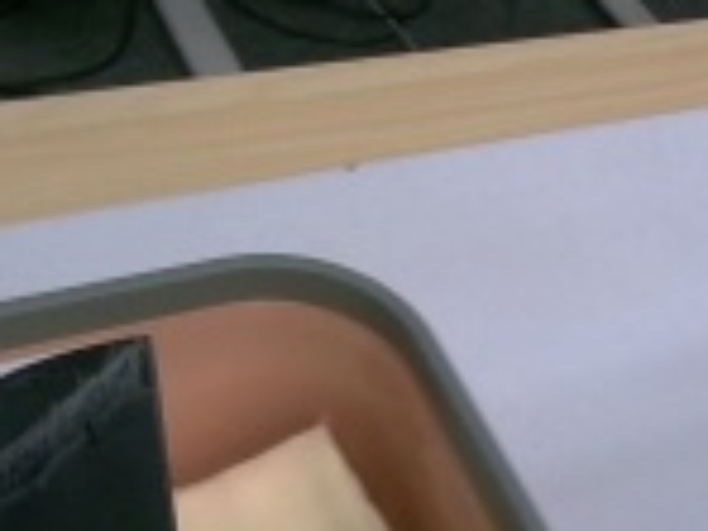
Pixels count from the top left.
Q1. Estimate depth: the point at <705, 437>.
A1. ~0.338 metres.

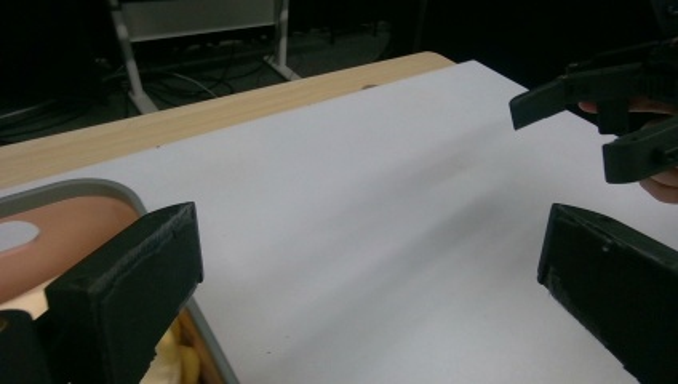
Q2. Estimate depth: the point at <336, 260>.
A2. ~0.311 metres.

